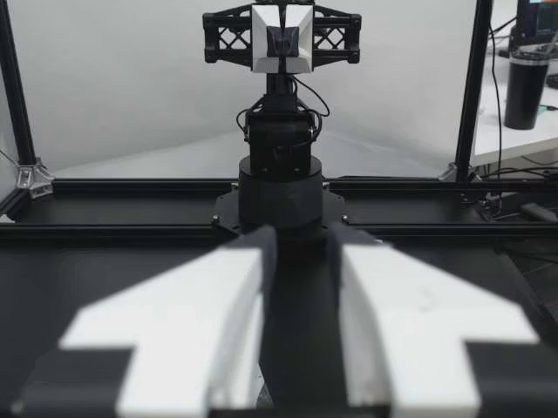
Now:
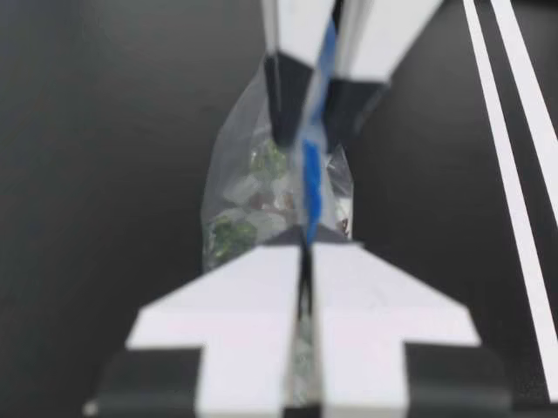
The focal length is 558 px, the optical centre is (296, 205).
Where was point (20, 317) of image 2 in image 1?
out of view
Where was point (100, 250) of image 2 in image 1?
out of view
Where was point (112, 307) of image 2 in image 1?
out of view
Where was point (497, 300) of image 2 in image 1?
out of view
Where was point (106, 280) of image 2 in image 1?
out of view
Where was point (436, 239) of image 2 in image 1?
out of view
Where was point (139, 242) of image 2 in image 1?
out of view
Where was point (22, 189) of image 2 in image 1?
out of view
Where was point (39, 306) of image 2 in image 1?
out of view
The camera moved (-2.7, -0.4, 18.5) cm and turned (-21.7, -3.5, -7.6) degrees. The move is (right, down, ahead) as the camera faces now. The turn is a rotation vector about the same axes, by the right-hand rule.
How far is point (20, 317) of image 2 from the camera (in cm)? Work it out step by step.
Match in image 1: out of view, so can't triangulate
Depth: about 25.5 cm
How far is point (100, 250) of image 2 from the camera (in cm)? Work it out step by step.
Match in image 1: out of view, so can't triangulate
Depth: about 28.0 cm
